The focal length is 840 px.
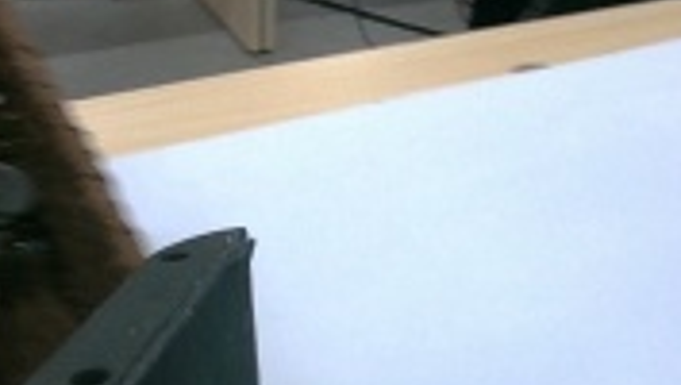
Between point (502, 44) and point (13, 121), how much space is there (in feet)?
1.300

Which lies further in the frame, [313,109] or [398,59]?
[398,59]

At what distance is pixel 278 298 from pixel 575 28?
15.96 inches

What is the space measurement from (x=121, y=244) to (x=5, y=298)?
0.523ft

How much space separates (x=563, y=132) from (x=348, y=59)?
0.171m

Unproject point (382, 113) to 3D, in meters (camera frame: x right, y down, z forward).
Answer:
(0.027, -0.047, 0.507)

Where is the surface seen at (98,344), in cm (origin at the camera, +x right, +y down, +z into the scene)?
(-2.1, 1.3, 7.6)

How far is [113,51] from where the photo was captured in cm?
187.6

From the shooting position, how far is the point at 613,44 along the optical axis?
0.649m

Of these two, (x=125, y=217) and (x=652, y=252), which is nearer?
(x=125, y=217)

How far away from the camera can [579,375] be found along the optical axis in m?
0.345

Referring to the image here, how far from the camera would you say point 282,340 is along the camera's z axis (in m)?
0.355

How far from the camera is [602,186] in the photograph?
1.506 feet

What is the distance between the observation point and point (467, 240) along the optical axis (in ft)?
1.361

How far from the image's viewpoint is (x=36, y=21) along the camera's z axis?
196.2cm

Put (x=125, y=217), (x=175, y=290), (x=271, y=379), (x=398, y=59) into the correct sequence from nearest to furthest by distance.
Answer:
(x=175, y=290) < (x=125, y=217) < (x=271, y=379) < (x=398, y=59)

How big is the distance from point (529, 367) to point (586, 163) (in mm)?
172

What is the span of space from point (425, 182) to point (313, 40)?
59.49 inches

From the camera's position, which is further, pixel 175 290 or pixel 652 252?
pixel 652 252

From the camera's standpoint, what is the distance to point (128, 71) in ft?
5.983

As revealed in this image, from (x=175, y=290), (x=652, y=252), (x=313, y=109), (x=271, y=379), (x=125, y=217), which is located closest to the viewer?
(x=175, y=290)

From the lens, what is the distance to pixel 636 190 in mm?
458

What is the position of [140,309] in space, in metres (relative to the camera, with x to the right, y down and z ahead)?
(-0.018, 0.011, 0.082)
